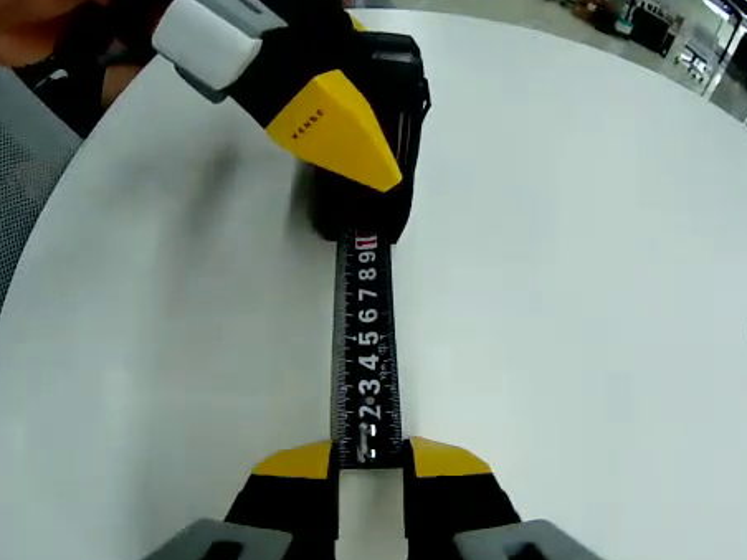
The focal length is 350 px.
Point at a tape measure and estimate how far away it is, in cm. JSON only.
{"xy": [367, 422], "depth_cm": 11.4}
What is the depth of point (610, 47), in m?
2.398
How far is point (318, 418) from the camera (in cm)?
13.1
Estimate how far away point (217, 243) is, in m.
0.171
